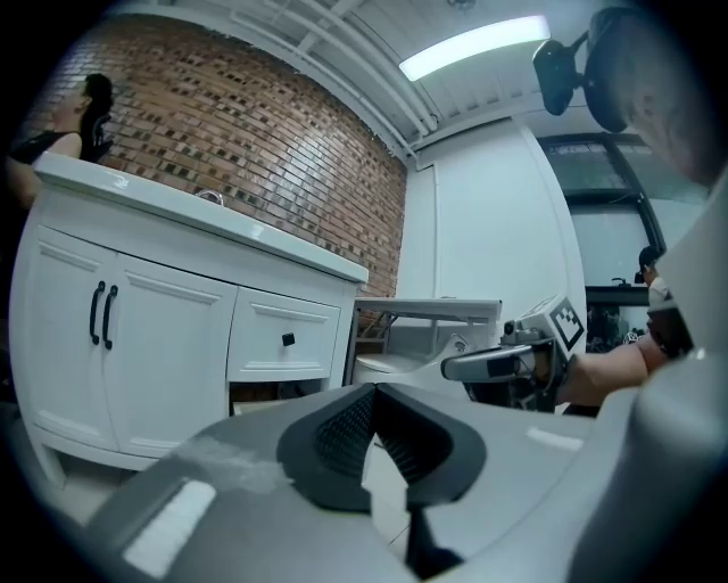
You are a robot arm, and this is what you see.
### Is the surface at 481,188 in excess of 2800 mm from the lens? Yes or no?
No.

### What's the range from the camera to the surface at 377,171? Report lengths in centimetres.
133.0 cm.

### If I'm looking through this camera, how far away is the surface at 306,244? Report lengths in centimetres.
41.7 cm.

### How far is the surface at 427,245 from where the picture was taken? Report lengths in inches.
52.6 in.

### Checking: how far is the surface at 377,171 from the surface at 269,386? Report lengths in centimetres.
175.9 cm.

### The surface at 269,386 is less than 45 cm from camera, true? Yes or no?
No.

